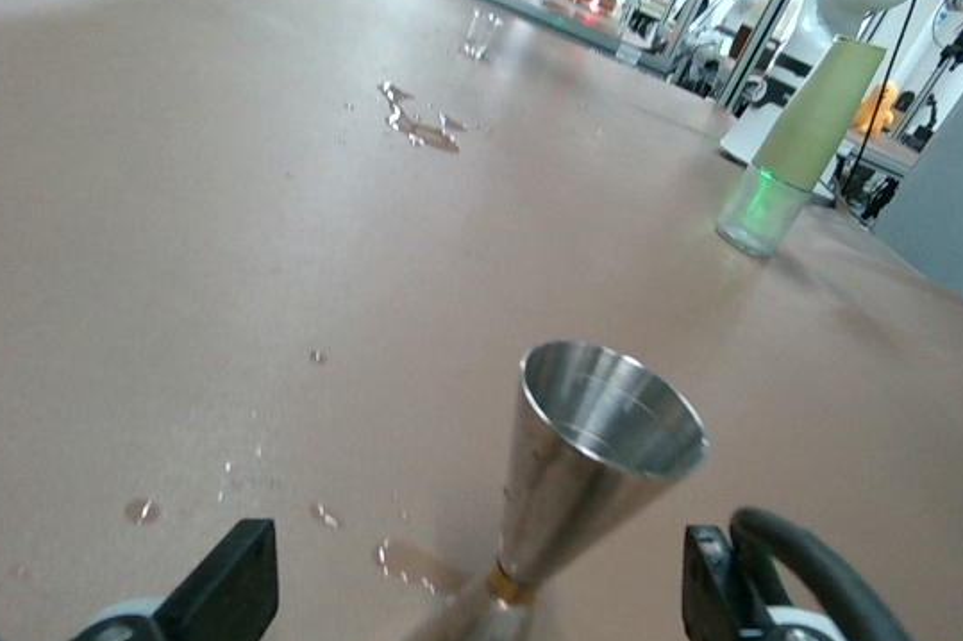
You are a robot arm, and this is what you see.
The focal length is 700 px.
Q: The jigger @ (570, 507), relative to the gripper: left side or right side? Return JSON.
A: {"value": "right"}
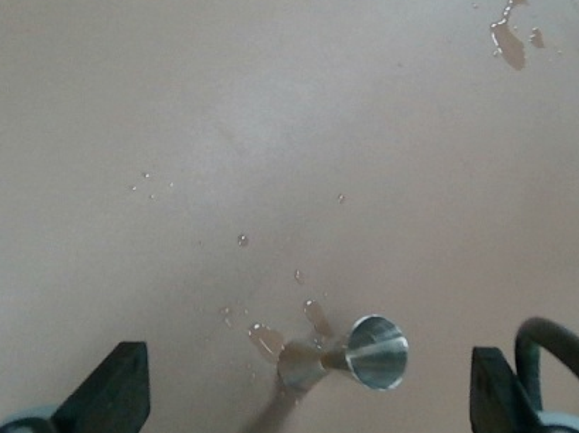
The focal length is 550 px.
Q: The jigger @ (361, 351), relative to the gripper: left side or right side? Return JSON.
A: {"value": "right"}
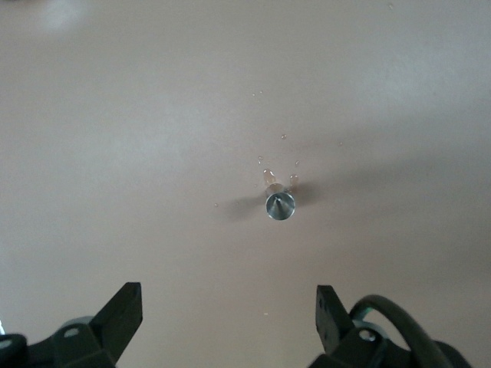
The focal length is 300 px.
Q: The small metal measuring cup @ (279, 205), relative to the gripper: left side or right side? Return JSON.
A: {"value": "right"}
